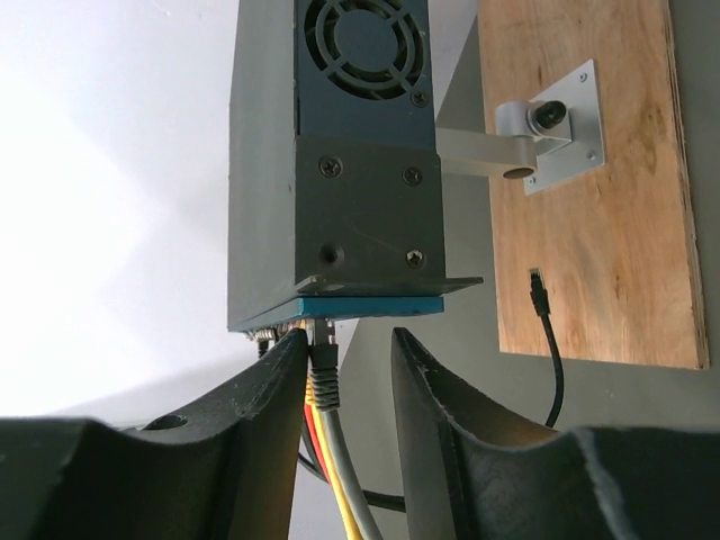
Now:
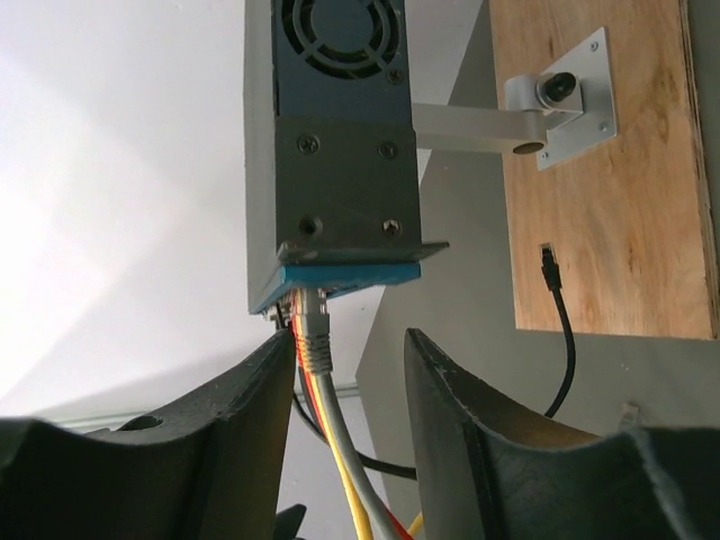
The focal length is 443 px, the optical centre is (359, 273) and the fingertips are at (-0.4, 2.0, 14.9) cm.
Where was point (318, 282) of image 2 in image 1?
[336, 314]
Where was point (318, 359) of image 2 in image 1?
[325, 393]
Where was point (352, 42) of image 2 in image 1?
[376, 61]
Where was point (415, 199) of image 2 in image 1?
[440, 229]
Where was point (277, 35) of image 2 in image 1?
[299, 49]
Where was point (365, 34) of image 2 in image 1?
[389, 53]
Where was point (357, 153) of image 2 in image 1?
[381, 178]
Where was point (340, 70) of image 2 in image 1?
[364, 89]
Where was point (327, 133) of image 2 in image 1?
[351, 156]
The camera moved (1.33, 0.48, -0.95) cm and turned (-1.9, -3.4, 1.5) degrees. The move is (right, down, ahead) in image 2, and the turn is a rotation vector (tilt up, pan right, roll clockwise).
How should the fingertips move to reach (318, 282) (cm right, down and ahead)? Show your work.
In image 1: (336, 314)
Lens distortion: small
Corrected for the turn = (336, 314) rotated by (1.9, 3.4, -1.5) degrees = (363, 299)
Disparity in x = 363 - 318 = 45 px
Pixels from centre = 363 - 359 = 4 px
Depth = (focal length × move right - pixels from centre × move ahead) / disparity = (443 × 1.33 - 4 × (-0.95)) / 45 = (589.19 - (-3.8)) / 45 = 592.99 / 45 = 13.2 cm
Right of the camera = (x - centre x) × depth / focal length = (318 - 359) × 13.2 / 443 = -1.2 cm
Down from the camera = (y - centre y) × depth / focal length = (282 - 273) × 13.2 / 443 = 0.3 cm
From the fingertips = (right, down, depth) - fingertips = (-1.2, 0.3, 13.2) - (-0.4, 2.0, 14.9) = (-0.8, -1.7, -1.7) cm
Is that point where the fingertips would close? no
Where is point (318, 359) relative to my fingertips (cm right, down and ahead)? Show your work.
In image 1: (325, 393)
Lens distortion: small
Corrected for the turn = (325, 393) rotated by (1.9, 3.4, -1.5) degrees = (354, 378)
Disparity in x = 354 - 318 = 36 px
Pixels from centre = 354 - 359 = -5 px
Depth = (focal length × move right - pixels from centre × move ahead) / disparity = (443 × 1.33 - (-5) × (-0.95)) / 36 = (589.19 - 4.75) / 36 = 584.44 / 36 = 16.2 cm
Right of the camera = (x - centre x) × depth / focal length = (318 - 359) × 16.2 / 443 = -1.5 cm
Down from the camera = (y - centre y) × depth / focal length = (359 - 273) × 16.2 / 443 = 3.1 cm
From the fingertips = (right, down, depth) - fingertips = (-1.5, 3.1, 16.2) - (-0.4, 2.0, 14.9) = (-1.1, 1.1, 1.3) cm
Is that point where the fingertips would close? maybe
